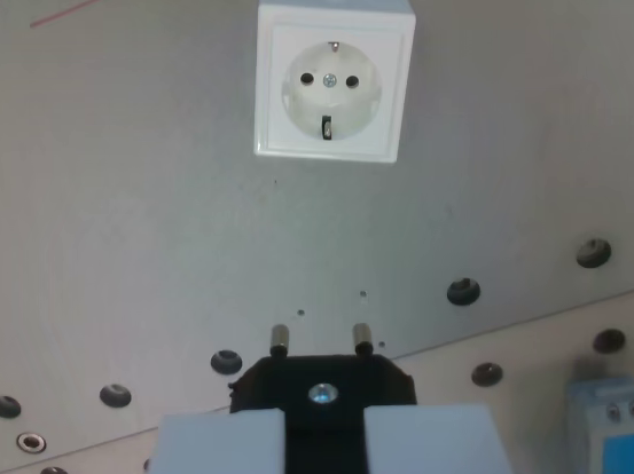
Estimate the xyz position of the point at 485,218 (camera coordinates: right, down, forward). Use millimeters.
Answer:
(87, -10, 365)

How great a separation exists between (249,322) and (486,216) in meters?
0.141

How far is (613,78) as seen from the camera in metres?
0.333

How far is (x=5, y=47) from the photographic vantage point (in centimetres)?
31.8

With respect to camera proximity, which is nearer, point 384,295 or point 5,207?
point 5,207

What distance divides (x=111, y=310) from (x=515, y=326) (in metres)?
0.225

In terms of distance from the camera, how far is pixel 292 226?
364mm

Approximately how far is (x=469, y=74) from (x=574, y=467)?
0.243 meters

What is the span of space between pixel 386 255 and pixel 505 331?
85 mm

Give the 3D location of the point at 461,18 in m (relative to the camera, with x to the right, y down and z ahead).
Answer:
(0.064, -0.097, 0.317)

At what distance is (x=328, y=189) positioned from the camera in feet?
1.163

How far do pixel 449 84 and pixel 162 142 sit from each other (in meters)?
0.140

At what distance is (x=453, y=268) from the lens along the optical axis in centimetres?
37.9

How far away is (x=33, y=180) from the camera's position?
348mm

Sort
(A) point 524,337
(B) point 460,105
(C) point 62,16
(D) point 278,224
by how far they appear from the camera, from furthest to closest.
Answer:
1. (A) point 524,337
2. (D) point 278,224
3. (B) point 460,105
4. (C) point 62,16

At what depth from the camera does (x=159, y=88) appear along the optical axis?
32.8 centimetres

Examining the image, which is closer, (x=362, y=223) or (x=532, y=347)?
(x=362, y=223)

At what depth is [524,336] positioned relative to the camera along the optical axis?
1.315 feet

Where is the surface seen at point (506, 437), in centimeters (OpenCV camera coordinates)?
(11.7, 12.5, 43.7)

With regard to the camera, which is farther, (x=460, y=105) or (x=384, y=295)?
(x=384, y=295)

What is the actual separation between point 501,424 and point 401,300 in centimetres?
11.3

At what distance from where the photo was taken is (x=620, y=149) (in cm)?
35.0

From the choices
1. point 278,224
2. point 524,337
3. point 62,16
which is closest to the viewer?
point 62,16
